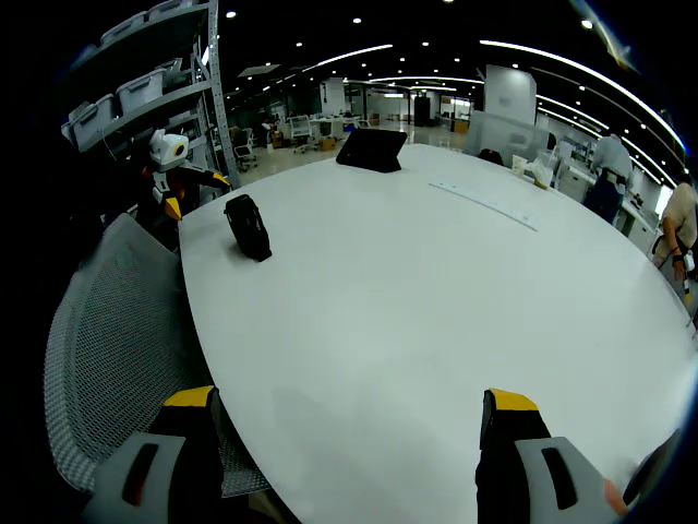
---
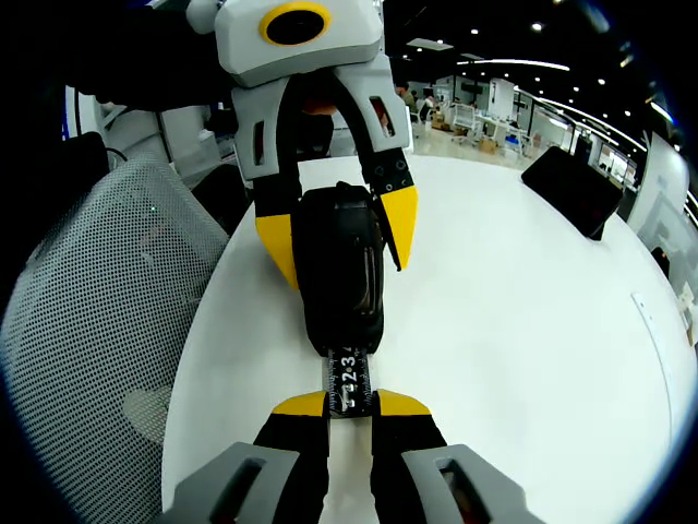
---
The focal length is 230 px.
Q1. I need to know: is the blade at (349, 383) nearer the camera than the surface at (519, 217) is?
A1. yes

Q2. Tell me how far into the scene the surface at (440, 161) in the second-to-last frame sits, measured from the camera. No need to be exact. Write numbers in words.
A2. sixty-seven centimetres

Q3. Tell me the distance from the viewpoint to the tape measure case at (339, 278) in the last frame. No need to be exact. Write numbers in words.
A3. eleven centimetres

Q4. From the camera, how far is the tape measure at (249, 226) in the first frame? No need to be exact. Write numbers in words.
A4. thirty-two centimetres

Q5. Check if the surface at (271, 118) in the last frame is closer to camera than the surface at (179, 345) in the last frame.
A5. yes

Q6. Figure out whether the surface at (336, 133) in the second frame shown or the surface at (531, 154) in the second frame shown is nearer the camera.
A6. the surface at (336, 133) in the second frame shown

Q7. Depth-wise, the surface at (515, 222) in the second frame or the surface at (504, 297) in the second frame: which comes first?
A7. the surface at (504, 297) in the second frame

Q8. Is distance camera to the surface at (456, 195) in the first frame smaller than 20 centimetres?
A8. no

